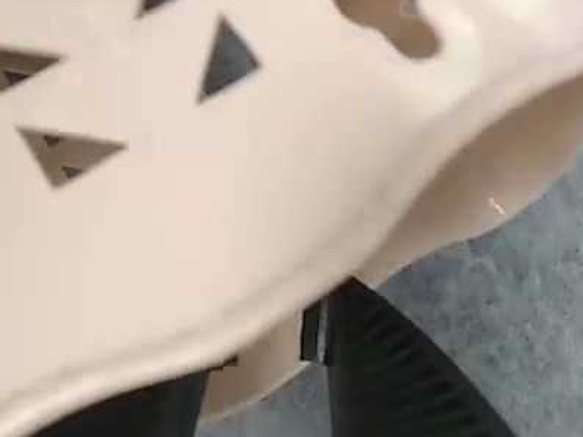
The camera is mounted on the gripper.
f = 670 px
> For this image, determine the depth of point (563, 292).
0.259 meters
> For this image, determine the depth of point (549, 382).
0.260 meters
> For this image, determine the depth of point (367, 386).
0.102 meters
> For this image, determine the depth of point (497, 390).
0.253 meters
